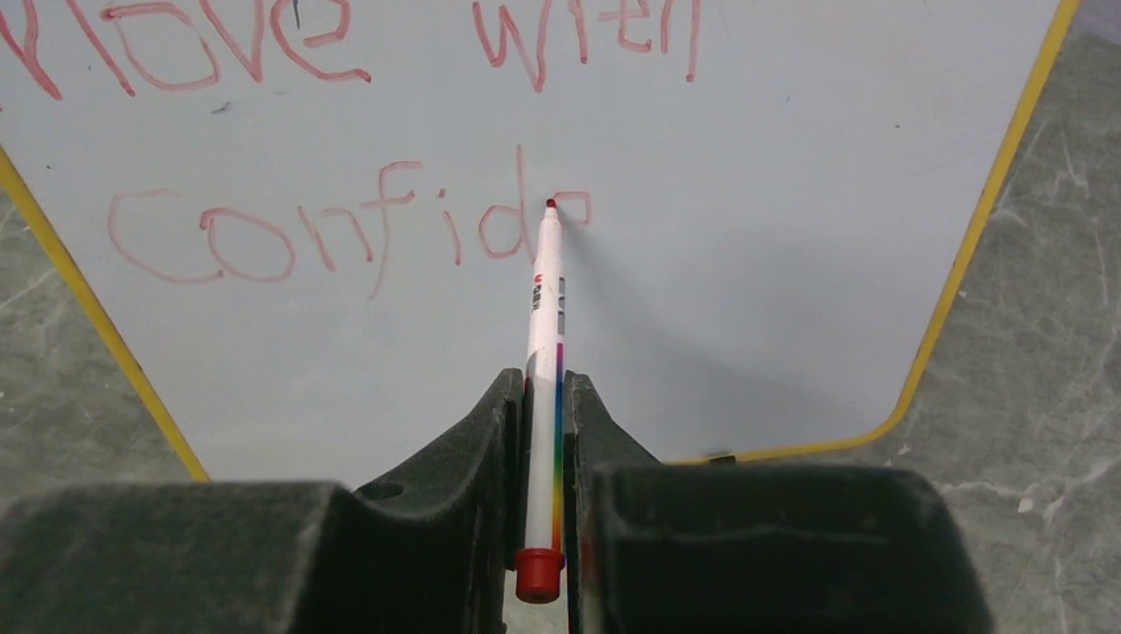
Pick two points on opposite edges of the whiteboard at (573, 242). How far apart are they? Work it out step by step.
True size ~ 33.3 cm
Edge pixels: (62, 242), (961, 242)
Size in the image = 961 - 62 = 899 px
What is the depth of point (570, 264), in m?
0.218
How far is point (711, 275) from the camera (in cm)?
22.6
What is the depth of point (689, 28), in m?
0.172
